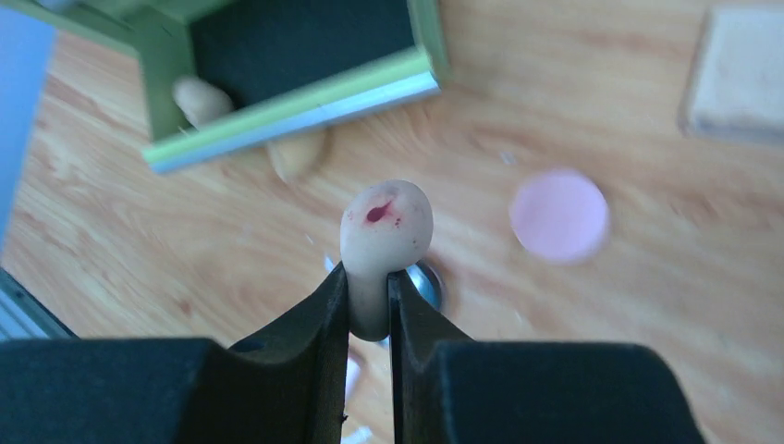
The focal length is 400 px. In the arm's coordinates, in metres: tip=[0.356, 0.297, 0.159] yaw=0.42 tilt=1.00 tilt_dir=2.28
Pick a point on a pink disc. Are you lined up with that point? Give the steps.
Pink disc: at (559, 215)
Going straight down, the gripper lands at: (463, 261)
Error right in the picture ~ 0.063 m
Error up in the picture ~ 0.029 m
Picture right, in the arm's axes = (cos(yaw), sin(yaw)) = (cos(0.42), sin(0.42)) = (0.913, 0.408)
Picture up, in the arm's axes = (-sin(yaw), cos(yaw)) = (-0.408, 0.913)
Move = error right * picture right + error up * picture up = 0.063 * (0.913, 0.408) + 0.029 * (-0.408, 0.913) = (0.046, 0.052) m
Goal = tip + move = (0.356, 0.297) + (0.046, 0.052) = (0.402, 0.349) m
Length of the move = sqrt(0.046**2 + 0.052**2) = 0.069 m
Lined up (within 0.02 m)? 0.069 >= 0.02, so no
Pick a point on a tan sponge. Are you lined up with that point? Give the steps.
Tan sponge: at (384, 222)
Going straight down, the gripper lands at: (463, 261)
Error right in the picture ~ 0.014 m, after correcting for the viewing angle (in raw pixels, the point is left of the landing spot)
Error up in the picture ~ 0.017 m
Picture right, in the arm's axes = (cos(yaw), sin(yaw)) = (cos(0.42), sin(0.42)) = (0.913, 0.408)
Picture up, in the arm's axes = (-sin(yaw), cos(yaw)) = (-0.408, 0.913)
Move = error right * picture right + error up * picture up = 0.014 * (0.913, 0.408) + 0.017 * (-0.408, 0.913) = (0.006, 0.021) m
Goal = tip + move = (0.356, 0.297) + (0.006, 0.021) = (0.362, 0.318) m
Length of the move = sqrt(0.006**2 + 0.021**2) = 0.022 m
Lined up (within 0.02 m)? 0.022 >= 0.02, so no
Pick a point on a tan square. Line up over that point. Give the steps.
Tan square: at (740, 74)
Going straight down, the gripper lands at: (463, 261)
Error right in the picture ~ 0.153 m
Error up in the picture ~ 0.100 m
Picture right, in the arm's axes = (cos(yaw), sin(yaw)) = (cos(0.42), sin(0.42)) = (0.913, 0.408)
Picture up, in the arm's axes = (-sin(yaw), cos(yaw)) = (-0.408, 0.913)
Move = error right * picture right + error up * picture up = 0.153 * (0.913, 0.408) + 0.100 * (-0.408, 0.913) = (0.099, 0.154) m
Goal = tip + move = (0.356, 0.297) + (0.099, 0.154) = (0.455, 0.451) m
Length of the move = sqrt(0.099**2 + 0.154**2) = 0.183 m
Lined up before the move (within 0.02 m)? 0.183 >= 0.02, so no
